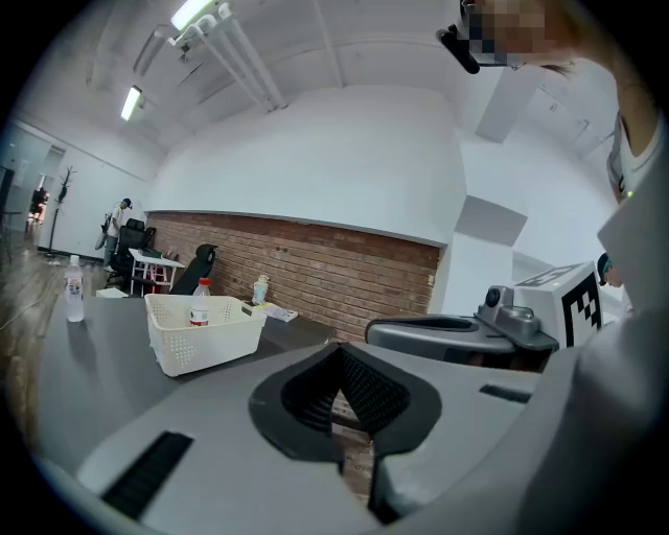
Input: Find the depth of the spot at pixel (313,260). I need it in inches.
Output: 44.6 inches.
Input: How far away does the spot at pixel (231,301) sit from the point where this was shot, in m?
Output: 0.623 meters.
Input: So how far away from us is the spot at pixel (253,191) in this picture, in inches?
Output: 47.1 inches.
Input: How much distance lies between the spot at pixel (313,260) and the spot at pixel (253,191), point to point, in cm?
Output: 81.0 centimeters.
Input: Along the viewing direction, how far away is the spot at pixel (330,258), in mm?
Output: 1103 millimeters.
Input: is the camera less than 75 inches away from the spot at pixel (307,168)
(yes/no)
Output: Yes.
